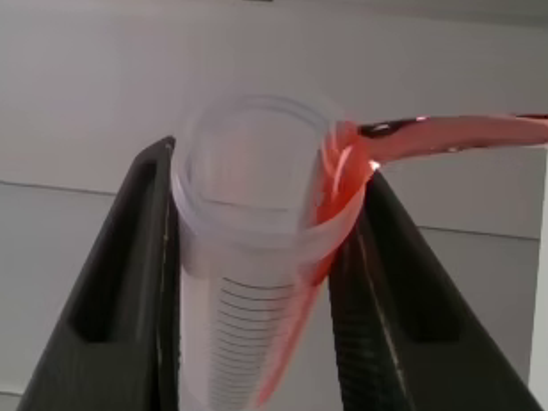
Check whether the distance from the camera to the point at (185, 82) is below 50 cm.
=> No
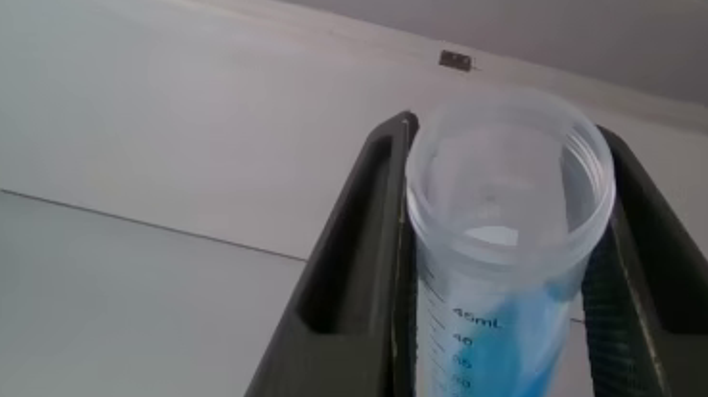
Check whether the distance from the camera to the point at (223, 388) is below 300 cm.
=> Yes
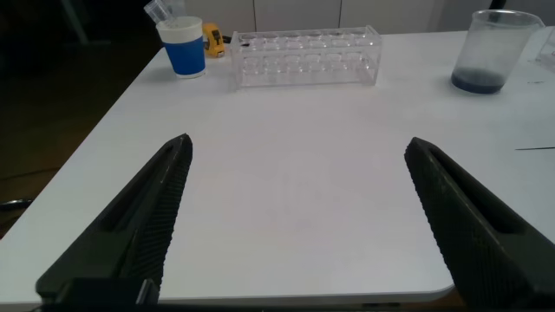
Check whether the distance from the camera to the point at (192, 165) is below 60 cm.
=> Yes
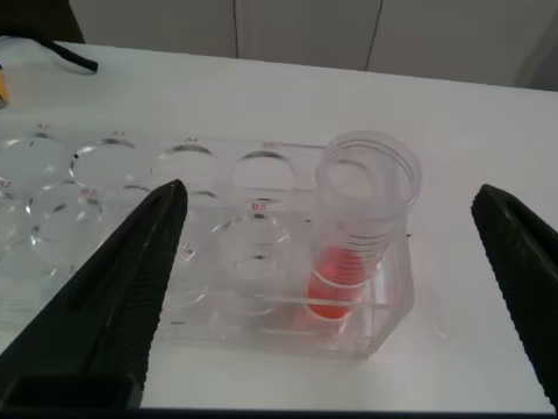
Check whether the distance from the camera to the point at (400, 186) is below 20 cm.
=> Yes
